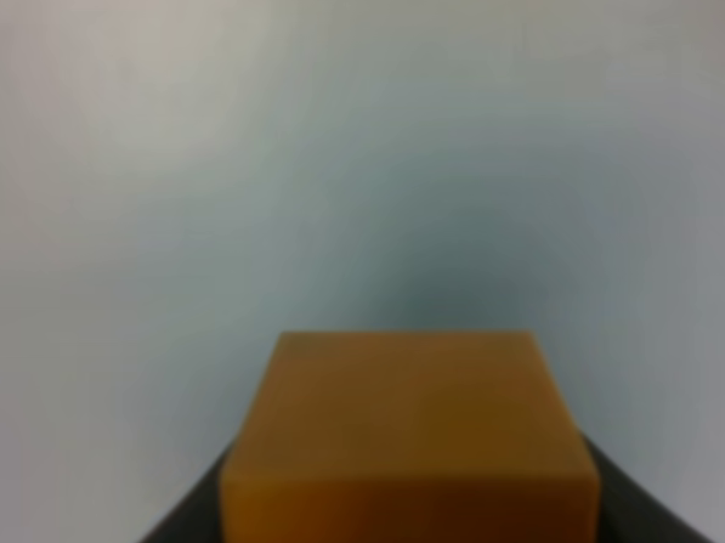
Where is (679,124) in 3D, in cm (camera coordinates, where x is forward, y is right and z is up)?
(25.5, 11.0, 5.1)

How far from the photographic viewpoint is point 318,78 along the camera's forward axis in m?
0.243

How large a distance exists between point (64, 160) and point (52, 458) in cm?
10.2

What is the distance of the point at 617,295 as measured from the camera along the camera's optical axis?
0.262 meters

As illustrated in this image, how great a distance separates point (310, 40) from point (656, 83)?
0.119 meters

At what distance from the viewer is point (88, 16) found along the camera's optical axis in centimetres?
23.6

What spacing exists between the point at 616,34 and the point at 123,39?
0.163 m

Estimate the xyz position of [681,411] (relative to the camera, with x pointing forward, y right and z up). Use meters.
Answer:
(0.273, 0.119, -0.052)

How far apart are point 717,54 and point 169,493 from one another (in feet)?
0.798

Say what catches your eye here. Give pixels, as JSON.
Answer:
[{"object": "orange cube", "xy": [409, 450]}]

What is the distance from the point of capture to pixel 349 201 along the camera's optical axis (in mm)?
251

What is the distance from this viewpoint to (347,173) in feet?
0.817

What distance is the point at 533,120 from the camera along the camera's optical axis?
25.3 cm

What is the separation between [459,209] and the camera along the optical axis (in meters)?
0.255

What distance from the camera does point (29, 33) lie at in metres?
0.236
